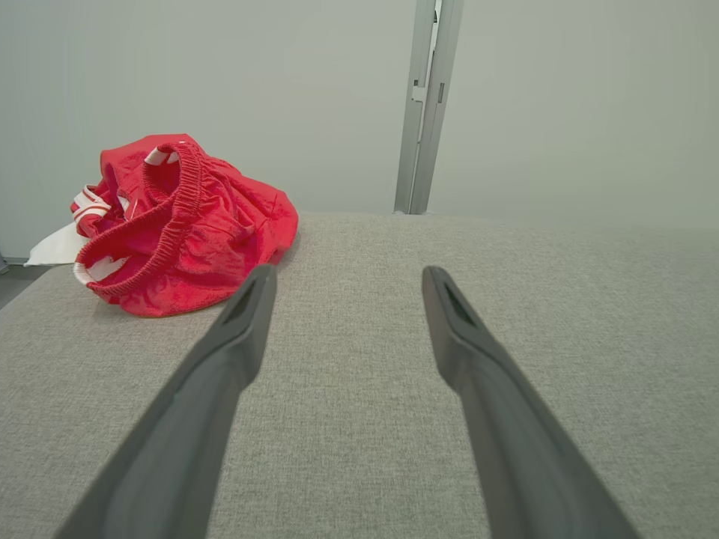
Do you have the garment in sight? yes
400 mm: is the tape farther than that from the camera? not found
